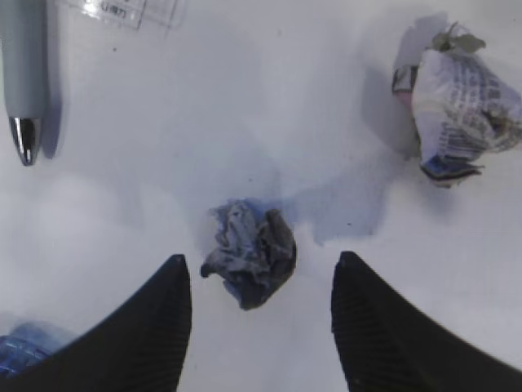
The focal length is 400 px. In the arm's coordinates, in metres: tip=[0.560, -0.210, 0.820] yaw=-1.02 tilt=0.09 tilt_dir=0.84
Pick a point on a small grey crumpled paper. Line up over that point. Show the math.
Small grey crumpled paper: pixel (249, 251)
Where the gripper would land: (258, 264)
Gap right in the image ≈ -0.002 m
Gap up in the image ≈ 0.004 m
Image right, in the arm's axes = (cos(yaw), sin(yaw)) = (cos(-1.02), sin(-1.02)) = (0.523, -0.852)
Image up, in the arm's axes = (-sin(yaw), cos(yaw)) = (0.852, 0.523)
Move = gap right × image right + gap up × image up = -0.002 × (0.523, -0.852) + 0.004 × (0.852, 0.523) = (0.002, 0.004) m
Target = tip + move = (0.560, -0.210) + (0.002, 0.004) = (0.562, -0.206) m
Length of the move = √(0.002² + 0.004²) = 0.004 m
Lined up to begin with (within 0.02 m)? 0.004 < 0.02, so yes
